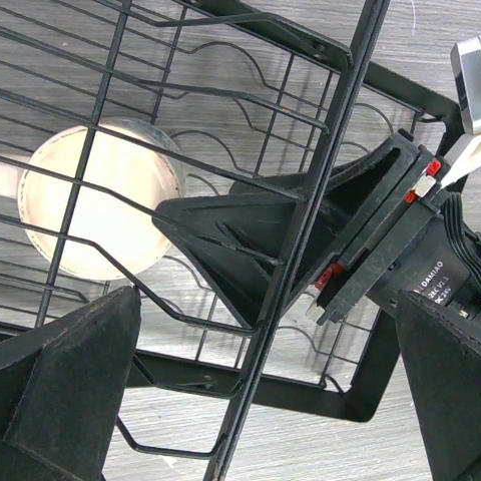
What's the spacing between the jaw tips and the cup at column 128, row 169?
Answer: 97 mm away.
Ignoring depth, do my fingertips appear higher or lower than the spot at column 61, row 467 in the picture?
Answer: The fingertips are higher in the picture.
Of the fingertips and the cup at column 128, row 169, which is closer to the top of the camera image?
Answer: The cup at column 128, row 169 is closer to the top edge than the fingertips.
